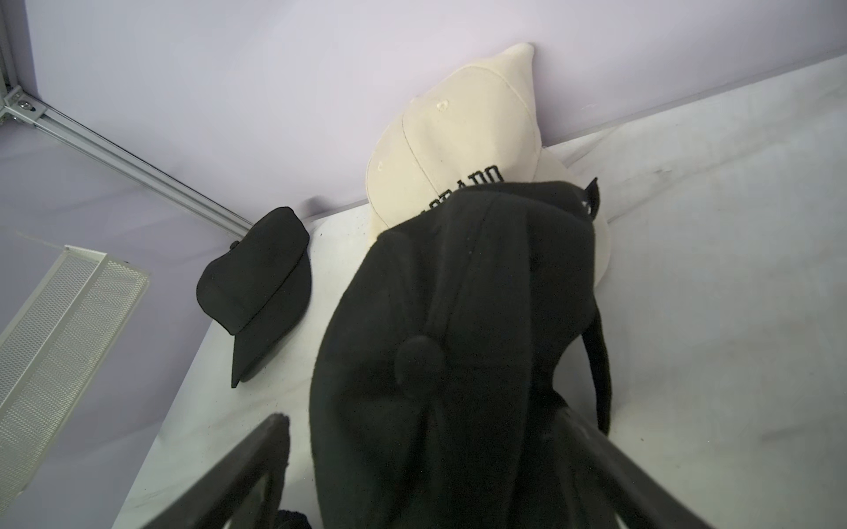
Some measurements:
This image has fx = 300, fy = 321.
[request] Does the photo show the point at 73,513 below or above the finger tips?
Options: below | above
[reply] below
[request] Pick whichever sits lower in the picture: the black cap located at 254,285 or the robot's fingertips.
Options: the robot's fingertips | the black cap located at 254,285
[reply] the robot's fingertips
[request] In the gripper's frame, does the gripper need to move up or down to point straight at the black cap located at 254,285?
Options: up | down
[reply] down
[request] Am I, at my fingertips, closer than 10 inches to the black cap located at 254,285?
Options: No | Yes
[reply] No
